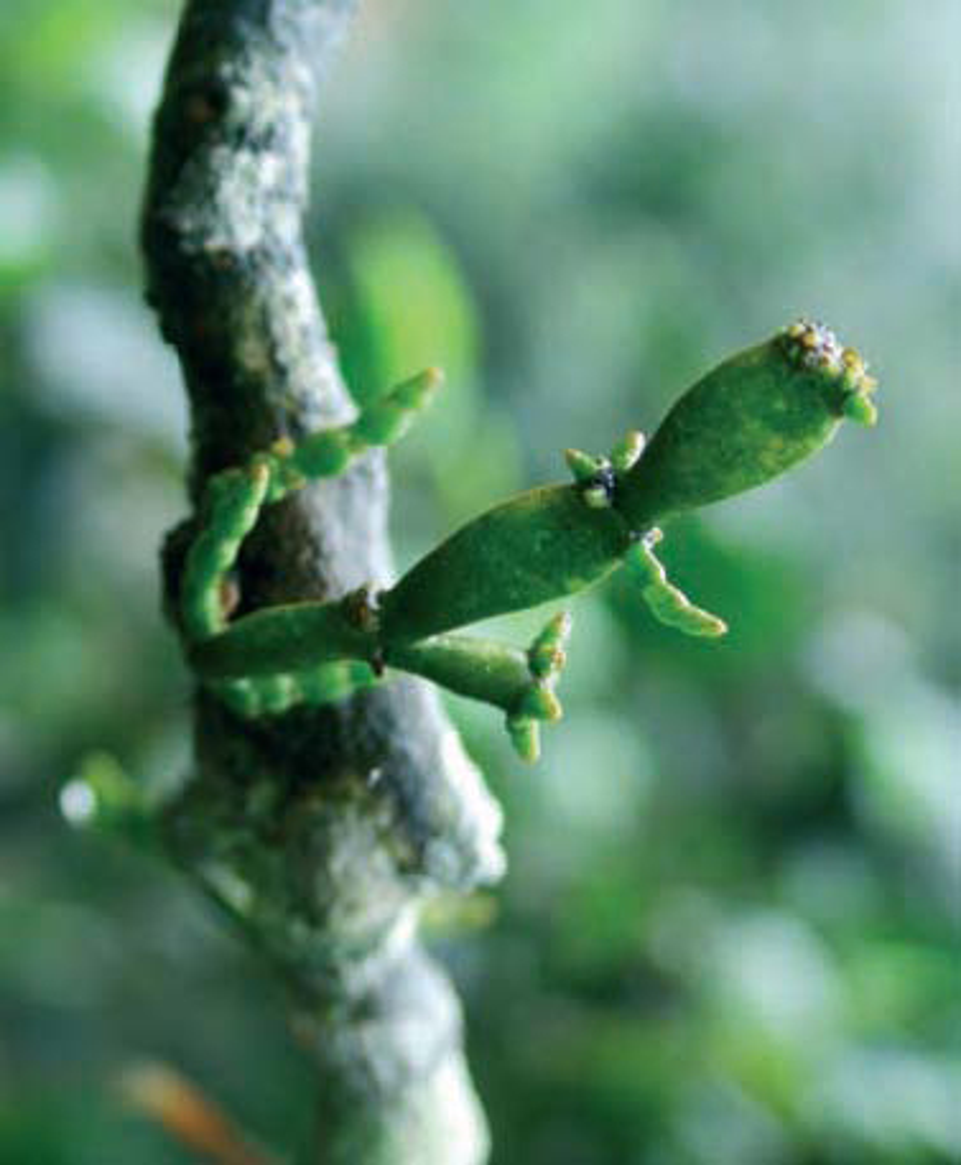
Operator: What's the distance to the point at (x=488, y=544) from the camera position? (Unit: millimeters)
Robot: 82 millimeters or so.
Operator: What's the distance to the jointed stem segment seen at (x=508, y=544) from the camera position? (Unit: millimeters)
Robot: 82 millimeters or so.
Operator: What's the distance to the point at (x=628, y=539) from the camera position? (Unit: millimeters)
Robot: 81 millimeters or so.
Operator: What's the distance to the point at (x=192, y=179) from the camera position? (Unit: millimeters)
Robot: 94 millimeters or so.
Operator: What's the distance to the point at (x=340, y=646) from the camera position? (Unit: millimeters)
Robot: 86 millimeters or so.
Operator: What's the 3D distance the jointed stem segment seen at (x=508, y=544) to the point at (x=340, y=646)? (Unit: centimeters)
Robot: About 0.9 centimeters, straight-line.
